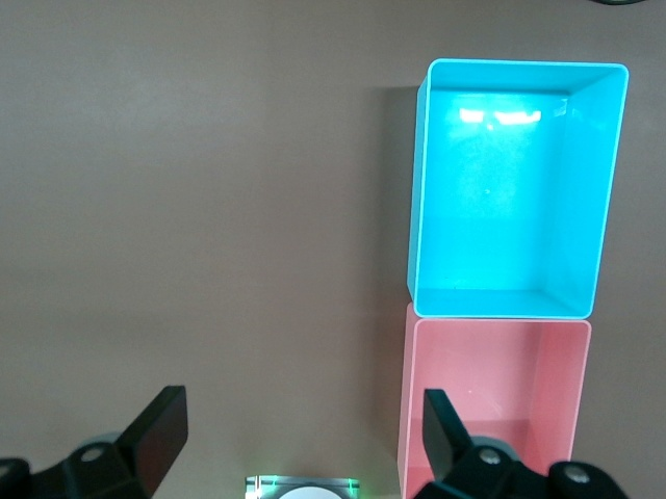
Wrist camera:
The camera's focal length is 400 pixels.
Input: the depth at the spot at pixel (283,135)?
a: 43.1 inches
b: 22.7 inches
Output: b
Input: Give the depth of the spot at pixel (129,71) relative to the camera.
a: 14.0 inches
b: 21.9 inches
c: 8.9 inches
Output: b
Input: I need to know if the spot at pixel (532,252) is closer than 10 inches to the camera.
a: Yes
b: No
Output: b
